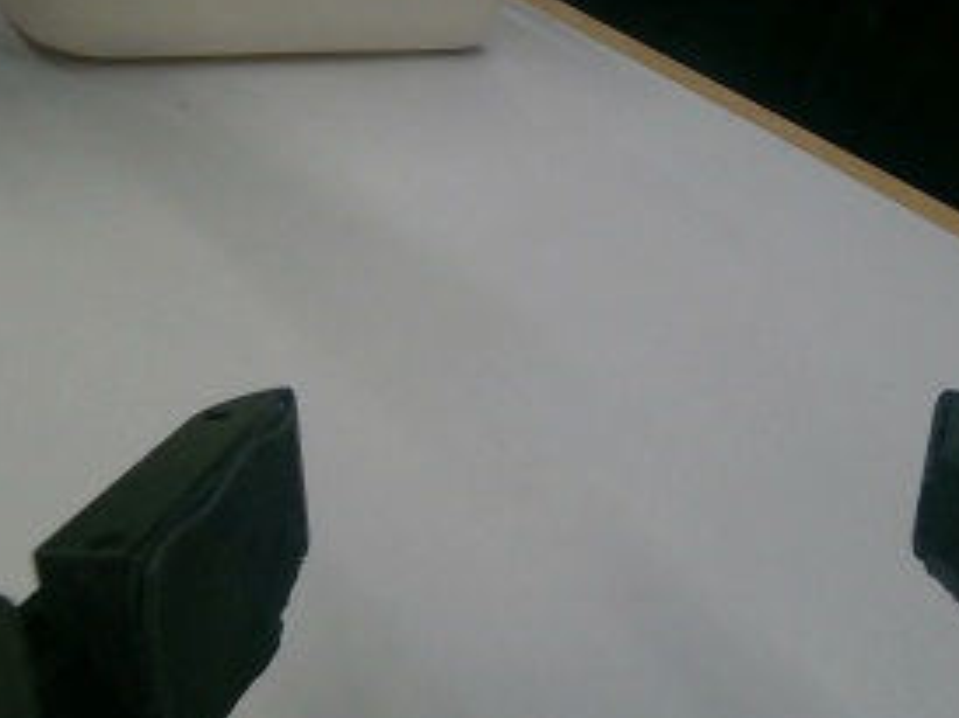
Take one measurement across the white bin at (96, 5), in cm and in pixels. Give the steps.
Physical span ≈ 22.5 cm
Edge pixels: (1, 8), (495, 8)
Span in the image = 495 - 1 = 494 px
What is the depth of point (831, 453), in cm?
23.6
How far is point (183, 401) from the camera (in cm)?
19.3
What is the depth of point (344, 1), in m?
0.363
